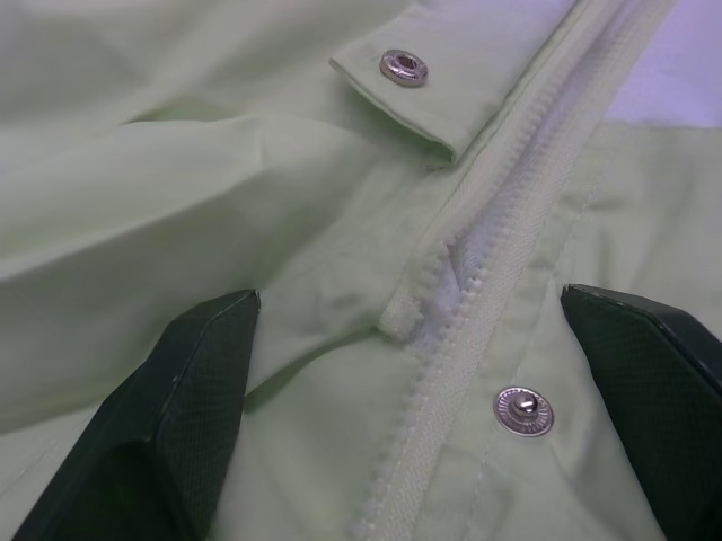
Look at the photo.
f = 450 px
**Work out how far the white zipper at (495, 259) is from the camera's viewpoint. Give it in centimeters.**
10.3 cm

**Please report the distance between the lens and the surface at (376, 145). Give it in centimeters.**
11.3 cm

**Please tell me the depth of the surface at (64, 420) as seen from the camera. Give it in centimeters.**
8.5 cm

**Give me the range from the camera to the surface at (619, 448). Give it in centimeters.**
8.5 cm

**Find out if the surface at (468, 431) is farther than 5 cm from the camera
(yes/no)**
Yes

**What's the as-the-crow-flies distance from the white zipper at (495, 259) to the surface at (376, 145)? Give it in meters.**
0.041 m

